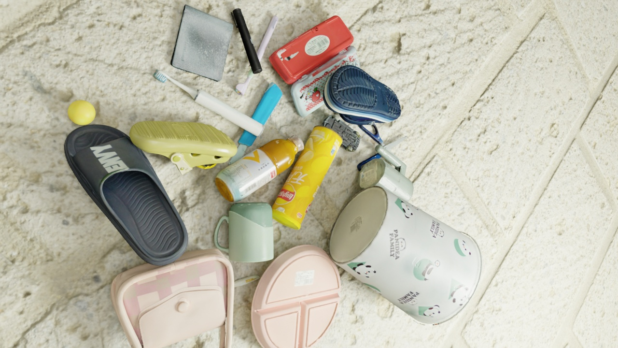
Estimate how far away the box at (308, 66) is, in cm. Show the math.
Edge pixels: (283, 81), (353, 37)
Actual size parallel to the image plane ~ 17.7 cm
Size in pixels = sqrt((353 - 283)**2 + (81 - 37)**2) = 83 px
Focal length ~ 440 px
Depth = focal length * actual size / size in pixels = 440 * 17.7 / 83 = 93.8 cm
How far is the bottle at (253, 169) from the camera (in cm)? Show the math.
Edge pixels: (220, 193), (301, 139)
Actual size parallel to the image plane ~ 18.9 cm
Size in pixels = sqrt((301 - 220)**2 + (193 - 139)**2) = 97 px
Depth = focal length * actual size / size in pixels = 440 * 18.9 / 97 = 85.7 cm
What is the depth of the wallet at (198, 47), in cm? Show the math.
Edge pixels: (209, 14), (194, 73)
Actual size parallel to the image plane ~ 11.5 cm
Size in pixels = sqrt((209 - 194)**2 + (73 - 14)**2) = 61 px
Depth = focal length * actual size / size in pixels = 440 * 11.5 / 61 = 83.0 cm
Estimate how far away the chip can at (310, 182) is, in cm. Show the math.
Edge pixels: (329, 129), (282, 224)
Actual size parallel to the image plane ~ 22.0 cm
Size in pixels = sqrt((329 - 282)**2 + (224 - 129)**2) = 106 px
Depth = focal length * actual size / size in pixels = 440 * 22.0 / 106 = 91.3 cm
